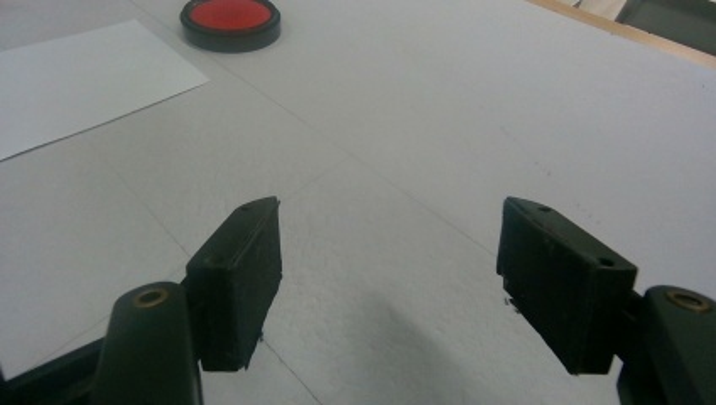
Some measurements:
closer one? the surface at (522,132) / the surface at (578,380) the surface at (578,380)
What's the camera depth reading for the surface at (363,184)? 180 mm
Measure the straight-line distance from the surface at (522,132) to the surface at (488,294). 117 mm
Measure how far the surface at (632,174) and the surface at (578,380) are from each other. 133 mm
